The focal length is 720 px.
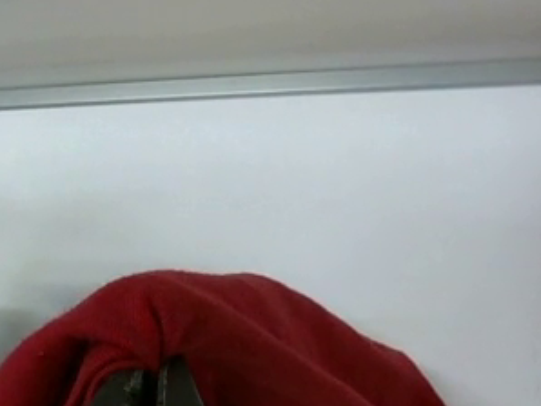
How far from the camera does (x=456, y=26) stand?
2.029ft

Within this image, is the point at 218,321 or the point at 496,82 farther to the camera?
the point at 496,82

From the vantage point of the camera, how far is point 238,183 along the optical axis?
610 millimetres

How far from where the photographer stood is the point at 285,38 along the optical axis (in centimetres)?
64.4

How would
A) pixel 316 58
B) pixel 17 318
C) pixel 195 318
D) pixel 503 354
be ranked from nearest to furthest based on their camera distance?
pixel 195 318, pixel 503 354, pixel 17 318, pixel 316 58

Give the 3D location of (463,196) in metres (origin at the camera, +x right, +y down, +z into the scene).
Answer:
(0.146, -0.003, 0.569)

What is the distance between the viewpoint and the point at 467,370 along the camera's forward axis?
19.56 inches

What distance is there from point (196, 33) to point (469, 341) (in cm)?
35.0

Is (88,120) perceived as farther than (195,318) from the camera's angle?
Yes

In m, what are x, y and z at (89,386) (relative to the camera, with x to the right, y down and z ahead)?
(-0.034, 0.035, 0.130)

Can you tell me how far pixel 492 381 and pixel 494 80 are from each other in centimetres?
25.9

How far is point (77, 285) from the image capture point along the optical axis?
1.914ft

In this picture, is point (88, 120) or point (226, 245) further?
point (88, 120)

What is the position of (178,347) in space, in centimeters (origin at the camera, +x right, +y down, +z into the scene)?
(-1.8, 2.9, 13.8)

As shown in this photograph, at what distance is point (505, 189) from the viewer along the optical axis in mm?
567

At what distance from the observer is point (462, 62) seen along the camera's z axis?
637 millimetres

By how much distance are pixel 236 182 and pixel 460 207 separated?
0.180 m

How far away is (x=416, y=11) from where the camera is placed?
60.8 centimetres

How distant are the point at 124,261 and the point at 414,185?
24.2 centimetres

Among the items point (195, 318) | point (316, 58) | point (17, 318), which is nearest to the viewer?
point (195, 318)

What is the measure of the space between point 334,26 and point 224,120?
122 mm

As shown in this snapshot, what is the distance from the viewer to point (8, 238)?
0.621 m

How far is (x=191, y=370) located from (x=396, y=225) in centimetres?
44.3
